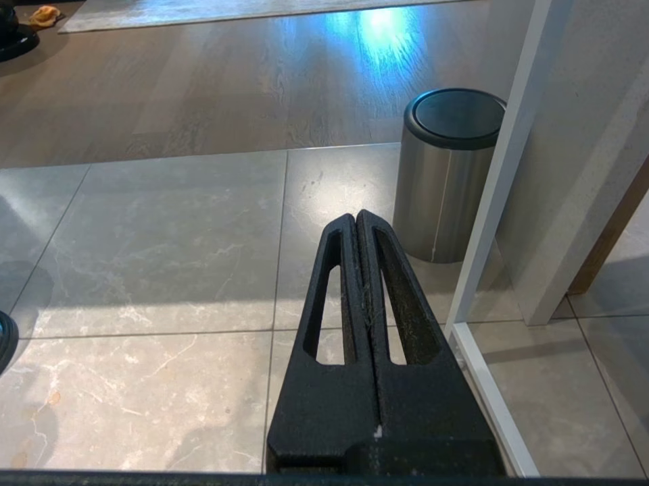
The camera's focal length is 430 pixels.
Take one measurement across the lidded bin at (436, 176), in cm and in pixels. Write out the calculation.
Physical size ≈ 35.8 cm
Endpoints: (414, 257), (461, 88)
Apparent size = √((461 − 414)² + (257 − 88)²) = 175 px
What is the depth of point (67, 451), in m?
0.739
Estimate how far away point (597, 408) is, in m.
0.724
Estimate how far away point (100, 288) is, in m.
0.963
